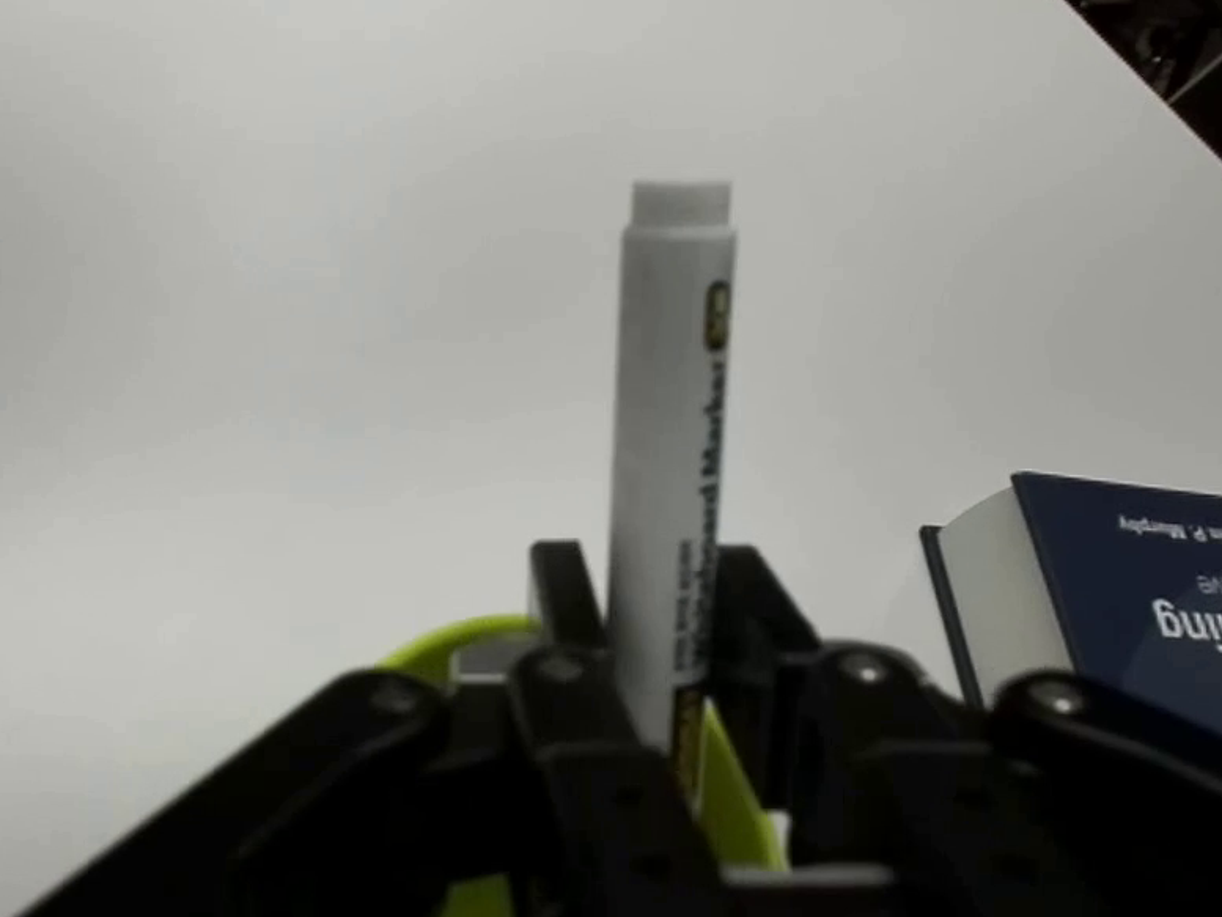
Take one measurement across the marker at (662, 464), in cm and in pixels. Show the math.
True size ≈ 1.4 cm
Edges: (612, 462), (721, 467)
Size in the image = √((721 − 612)² + (467 − 462)²) = 109 px
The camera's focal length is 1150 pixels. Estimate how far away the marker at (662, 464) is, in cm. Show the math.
Distance = focal length × true size / size in the image = 1150 × 1.4 / 109 = 14.8 cm
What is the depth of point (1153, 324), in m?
0.48
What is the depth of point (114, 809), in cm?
25.8
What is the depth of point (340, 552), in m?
0.31
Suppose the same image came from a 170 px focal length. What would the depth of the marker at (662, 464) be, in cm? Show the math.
Distance = focal length × true size / size in the image = 170 × 1.4 / 109 = 2.2 cm
